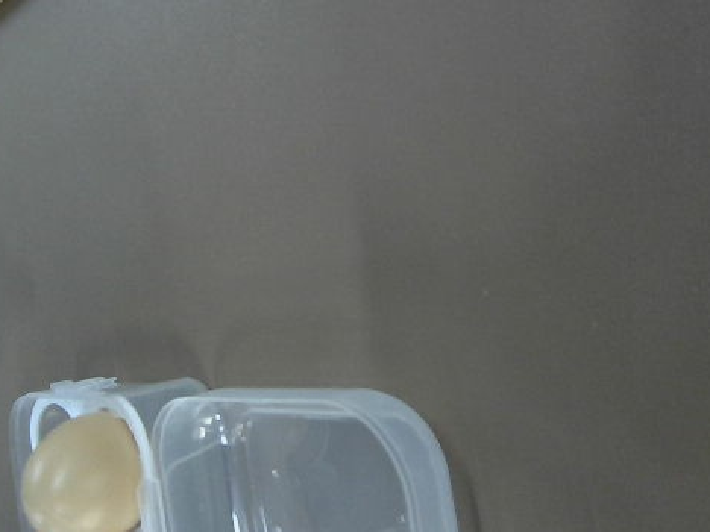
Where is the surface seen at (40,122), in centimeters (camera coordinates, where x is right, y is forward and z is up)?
(-15.1, 32.7, 6.9)

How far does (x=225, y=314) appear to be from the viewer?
24.9cm

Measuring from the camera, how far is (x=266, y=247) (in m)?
0.231

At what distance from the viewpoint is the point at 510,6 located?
165 millimetres

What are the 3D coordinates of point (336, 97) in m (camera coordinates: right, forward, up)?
(-0.006, 0.204, 0.050)

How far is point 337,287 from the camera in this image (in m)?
0.212

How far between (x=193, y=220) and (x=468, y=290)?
117 millimetres

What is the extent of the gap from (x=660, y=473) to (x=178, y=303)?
17.6 centimetres

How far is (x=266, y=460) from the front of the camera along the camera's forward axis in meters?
0.236

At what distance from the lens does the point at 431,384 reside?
7.60 inches

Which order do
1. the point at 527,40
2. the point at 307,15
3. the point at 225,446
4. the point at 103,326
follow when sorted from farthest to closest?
the point at 103,326, the point at 225,446, the point at 307,15, the point at 527,40

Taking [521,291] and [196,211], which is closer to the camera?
[521,291]

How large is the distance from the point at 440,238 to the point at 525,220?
0.025m

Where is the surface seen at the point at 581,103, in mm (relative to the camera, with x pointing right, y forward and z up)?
(51, 157, 36)

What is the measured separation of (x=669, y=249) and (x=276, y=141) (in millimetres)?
122

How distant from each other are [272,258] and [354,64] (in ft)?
0.226

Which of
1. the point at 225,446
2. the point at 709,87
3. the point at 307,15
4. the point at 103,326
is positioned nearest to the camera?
the point at 709,87

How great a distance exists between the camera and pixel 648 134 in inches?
5.86

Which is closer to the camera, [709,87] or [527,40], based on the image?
[709,87]

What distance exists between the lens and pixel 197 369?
26.3 centimetres

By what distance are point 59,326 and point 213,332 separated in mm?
121

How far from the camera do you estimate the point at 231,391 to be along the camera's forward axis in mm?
237

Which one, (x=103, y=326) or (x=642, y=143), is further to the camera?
(x=103, y=326)
